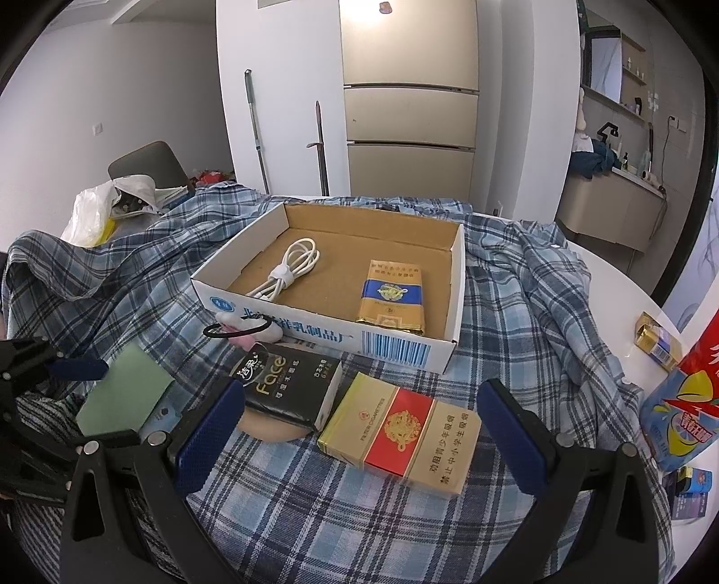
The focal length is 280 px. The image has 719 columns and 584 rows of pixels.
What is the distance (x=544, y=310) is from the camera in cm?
22.3

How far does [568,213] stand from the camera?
3.534 ft

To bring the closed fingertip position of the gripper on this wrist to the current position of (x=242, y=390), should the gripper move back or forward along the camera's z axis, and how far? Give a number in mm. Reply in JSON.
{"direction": "back", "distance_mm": 29}

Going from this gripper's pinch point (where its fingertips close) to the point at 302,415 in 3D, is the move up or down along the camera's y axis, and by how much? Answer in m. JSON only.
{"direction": "down", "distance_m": 0.027}

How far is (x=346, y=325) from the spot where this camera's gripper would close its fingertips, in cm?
6.8

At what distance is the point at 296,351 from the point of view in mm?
175

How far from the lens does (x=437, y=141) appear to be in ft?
3.069

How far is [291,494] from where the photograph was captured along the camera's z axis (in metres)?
0.137

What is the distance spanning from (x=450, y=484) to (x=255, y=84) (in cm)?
193.4

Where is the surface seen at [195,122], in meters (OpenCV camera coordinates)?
(-1.842, -2.003, 2.228)

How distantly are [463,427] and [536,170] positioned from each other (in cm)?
128.7

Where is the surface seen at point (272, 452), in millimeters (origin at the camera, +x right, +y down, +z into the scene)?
(-58, 102, 158)

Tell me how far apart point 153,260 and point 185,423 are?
341 millimetres

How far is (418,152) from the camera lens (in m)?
0.983

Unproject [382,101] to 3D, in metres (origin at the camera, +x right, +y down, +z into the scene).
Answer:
(0.093, -0.766, 0.866)

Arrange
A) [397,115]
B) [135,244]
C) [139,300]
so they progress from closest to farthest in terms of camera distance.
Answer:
[139,300]
[135,244]
[397,115]

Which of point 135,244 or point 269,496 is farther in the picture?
point 135,244

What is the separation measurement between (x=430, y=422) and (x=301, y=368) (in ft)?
0.277

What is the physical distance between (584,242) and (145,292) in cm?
223.2

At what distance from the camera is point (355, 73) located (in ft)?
2.611

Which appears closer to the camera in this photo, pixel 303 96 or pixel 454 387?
pixel 454 387

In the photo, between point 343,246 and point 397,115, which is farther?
point 397,115

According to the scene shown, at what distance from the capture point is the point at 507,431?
77mm

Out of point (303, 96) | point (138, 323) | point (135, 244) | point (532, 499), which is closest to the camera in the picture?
point (532, 499)

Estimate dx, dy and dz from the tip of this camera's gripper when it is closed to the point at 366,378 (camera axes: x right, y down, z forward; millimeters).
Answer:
(4, 15, 47)

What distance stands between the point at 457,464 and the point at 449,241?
0.836 ft

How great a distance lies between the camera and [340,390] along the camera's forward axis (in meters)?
0.194
